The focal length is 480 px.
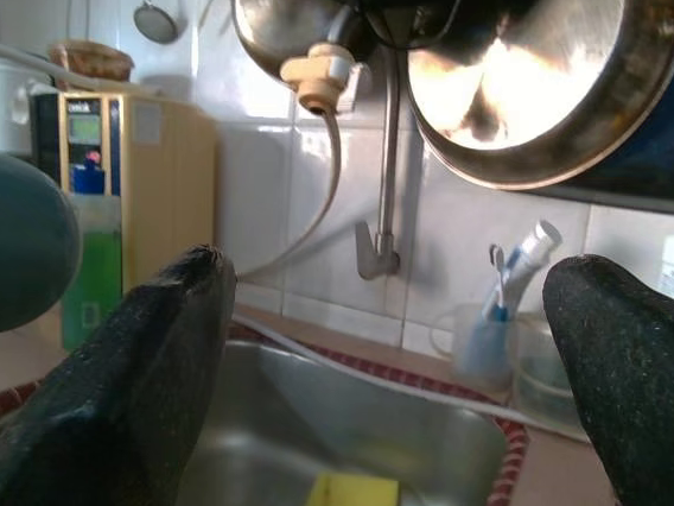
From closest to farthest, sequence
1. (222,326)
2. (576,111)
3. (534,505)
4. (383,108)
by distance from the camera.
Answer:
(222,326)
(534,505)
(576,111)
(383,108)

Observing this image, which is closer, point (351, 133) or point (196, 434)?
point (196, 434)

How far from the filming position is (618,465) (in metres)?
0.072

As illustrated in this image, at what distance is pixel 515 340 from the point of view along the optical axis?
0.456 meters

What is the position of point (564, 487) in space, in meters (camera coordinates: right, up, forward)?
(0.173, -0.178, 0.358)

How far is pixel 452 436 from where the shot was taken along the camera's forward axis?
0.489 m

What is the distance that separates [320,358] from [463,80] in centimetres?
34.8

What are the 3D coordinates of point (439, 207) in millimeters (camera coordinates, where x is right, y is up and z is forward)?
(124, 56, 570)

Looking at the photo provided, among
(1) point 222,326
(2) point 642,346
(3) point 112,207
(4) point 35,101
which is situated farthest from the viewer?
(4) point 35,101

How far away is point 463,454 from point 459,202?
275 mm

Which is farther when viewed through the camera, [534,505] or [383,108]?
[383,108]

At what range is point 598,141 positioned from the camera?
421mm

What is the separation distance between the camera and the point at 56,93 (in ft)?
2.112

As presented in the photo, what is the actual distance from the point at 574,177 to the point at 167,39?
639 mm

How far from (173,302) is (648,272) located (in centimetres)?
52.4

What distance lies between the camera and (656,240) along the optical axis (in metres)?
0.465

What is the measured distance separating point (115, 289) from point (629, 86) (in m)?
0.542

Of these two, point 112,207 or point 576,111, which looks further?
point 112,207

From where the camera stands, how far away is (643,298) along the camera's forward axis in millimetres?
74

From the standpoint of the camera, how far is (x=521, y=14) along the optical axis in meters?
0.426

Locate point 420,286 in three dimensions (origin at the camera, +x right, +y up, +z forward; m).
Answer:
(0.105, -0.042, 0.595)

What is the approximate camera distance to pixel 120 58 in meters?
0.708

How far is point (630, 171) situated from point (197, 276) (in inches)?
18.32
